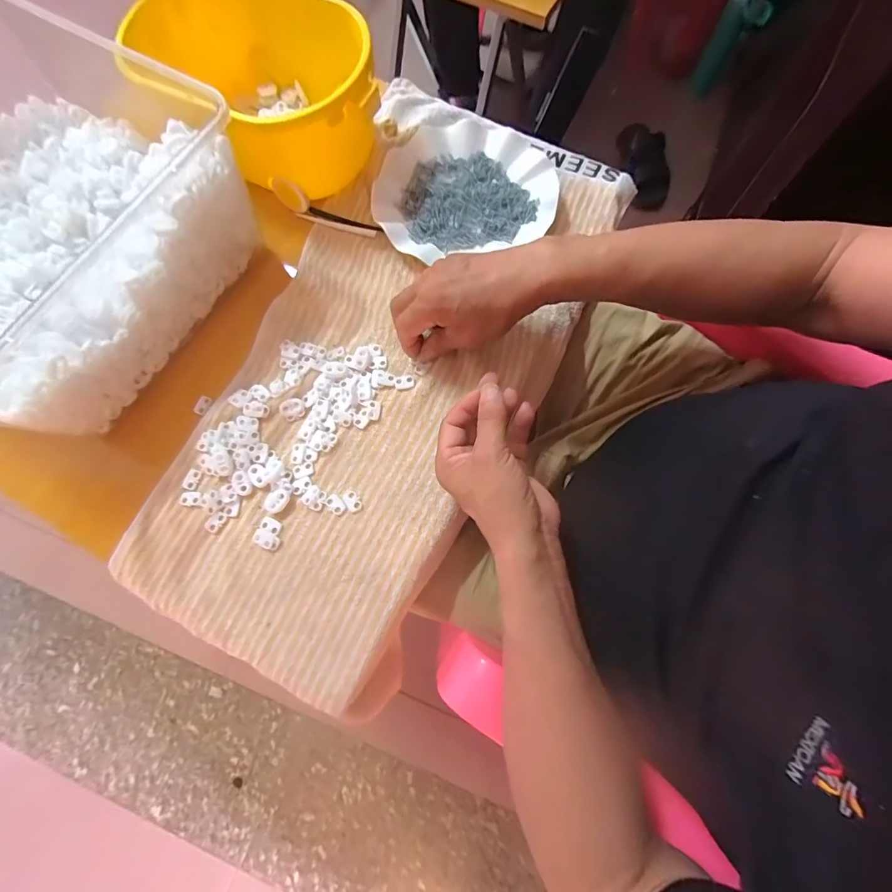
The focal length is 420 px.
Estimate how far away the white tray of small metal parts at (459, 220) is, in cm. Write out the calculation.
Edge pixels: (371, 191), (559, 191)
True span ≈ 19.6 cm
Apparent span = 559 − 371 = 188 px
Distance from the camera = focal length × true span / apparent span = 420 × 19.6 / 188 = 43.8 cm
